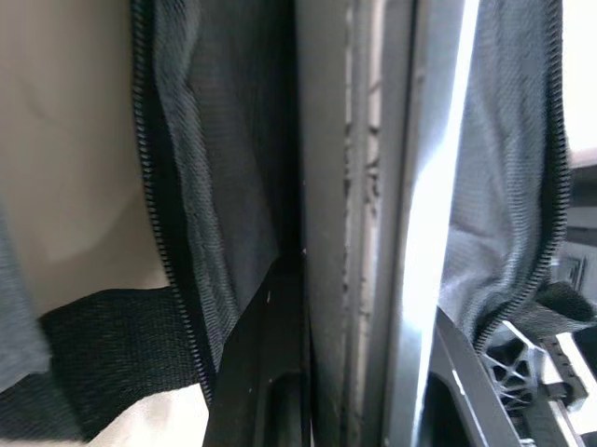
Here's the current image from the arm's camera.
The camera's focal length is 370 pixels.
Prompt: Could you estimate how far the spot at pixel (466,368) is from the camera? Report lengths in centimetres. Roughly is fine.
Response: 6 centimetres.

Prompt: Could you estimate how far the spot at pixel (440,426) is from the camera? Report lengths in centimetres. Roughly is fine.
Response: 6 centimetres.

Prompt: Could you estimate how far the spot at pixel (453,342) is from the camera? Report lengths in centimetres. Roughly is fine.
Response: 7 centimetres.

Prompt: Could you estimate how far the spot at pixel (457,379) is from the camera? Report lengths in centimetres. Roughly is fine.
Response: 6 centimetres.

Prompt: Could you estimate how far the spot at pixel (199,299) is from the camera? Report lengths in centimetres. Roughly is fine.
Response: 9 centimetres.

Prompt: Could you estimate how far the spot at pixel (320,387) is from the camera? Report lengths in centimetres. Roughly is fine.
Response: 6 centimetres.

